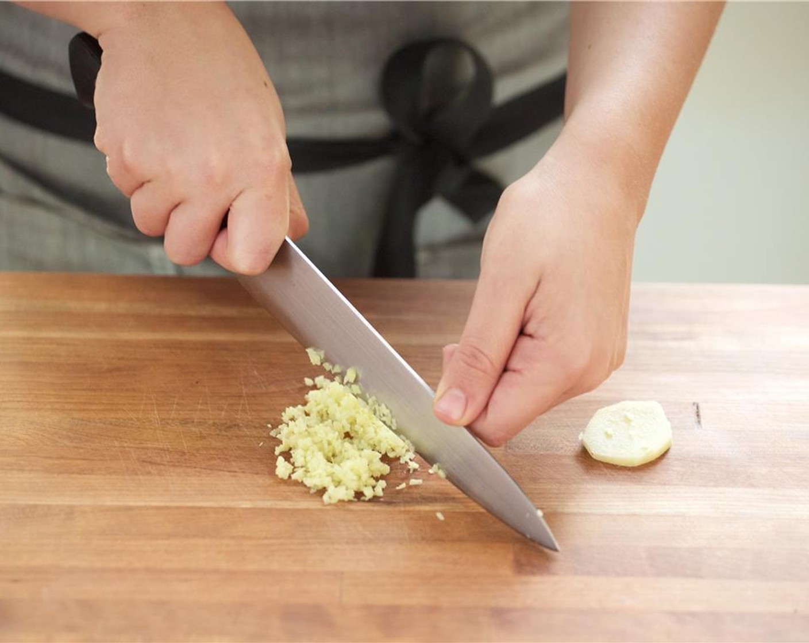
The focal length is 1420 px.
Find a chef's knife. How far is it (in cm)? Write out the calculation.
Location: (369, 357)
Endpoints: (69, 50), (551, 547)
Span in the image = sqrt((551 - 69)^2 + (547 - 50)^2) = 692 px
Physical span ≈ 29.5 cm
Distance from the camera = focal length * physical span / span in the image = 1420 * 29.5 / 692 = 60.5 cm
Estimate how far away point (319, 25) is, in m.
0.74
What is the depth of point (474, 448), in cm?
58.2
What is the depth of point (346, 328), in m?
0.61
